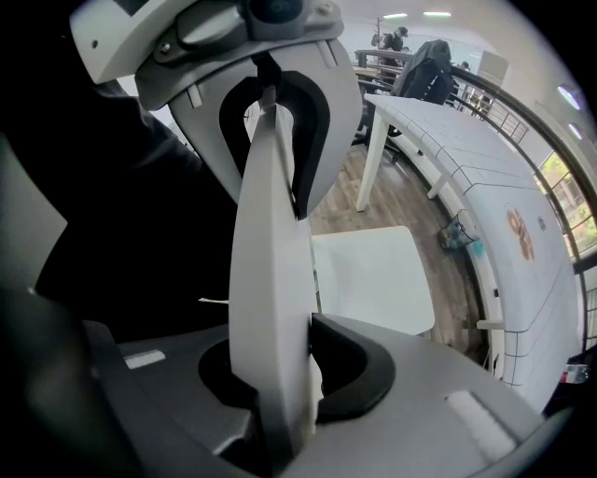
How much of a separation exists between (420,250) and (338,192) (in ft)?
2.491

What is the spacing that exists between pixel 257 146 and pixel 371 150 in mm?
722

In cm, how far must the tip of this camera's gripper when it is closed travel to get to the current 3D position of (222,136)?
12.3

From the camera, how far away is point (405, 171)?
1.081 meters

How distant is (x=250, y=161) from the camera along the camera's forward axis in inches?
2.81

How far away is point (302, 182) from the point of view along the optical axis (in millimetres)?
84

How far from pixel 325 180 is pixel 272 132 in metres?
0.066

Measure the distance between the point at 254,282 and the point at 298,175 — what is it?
6.7cm

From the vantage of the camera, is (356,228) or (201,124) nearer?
(201,124)

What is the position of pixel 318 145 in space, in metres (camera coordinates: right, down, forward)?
(0.011, -0.054, 0.069)

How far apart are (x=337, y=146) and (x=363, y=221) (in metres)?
1.002

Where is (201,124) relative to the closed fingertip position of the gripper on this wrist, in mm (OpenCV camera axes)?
(-42, -113, -55)

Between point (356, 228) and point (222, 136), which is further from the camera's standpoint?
point (356, 228)

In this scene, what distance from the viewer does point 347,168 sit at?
118.3 centimetres

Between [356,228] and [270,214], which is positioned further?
[356,228]

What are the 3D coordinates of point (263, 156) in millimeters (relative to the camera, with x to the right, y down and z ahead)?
(-20, -48, 72)

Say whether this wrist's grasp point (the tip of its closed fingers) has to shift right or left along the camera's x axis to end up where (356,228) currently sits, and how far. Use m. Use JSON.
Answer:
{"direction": "right", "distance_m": 0.420}

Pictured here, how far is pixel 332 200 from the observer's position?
1073 millimetres

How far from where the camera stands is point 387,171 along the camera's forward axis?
43.64 inches

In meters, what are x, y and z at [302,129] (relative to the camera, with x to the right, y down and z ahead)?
(0.003, -0.071, 0.076)

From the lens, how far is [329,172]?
3.17 inches

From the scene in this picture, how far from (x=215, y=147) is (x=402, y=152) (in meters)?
1.788

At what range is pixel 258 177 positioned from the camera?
0.066m

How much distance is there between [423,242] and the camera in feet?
2.715
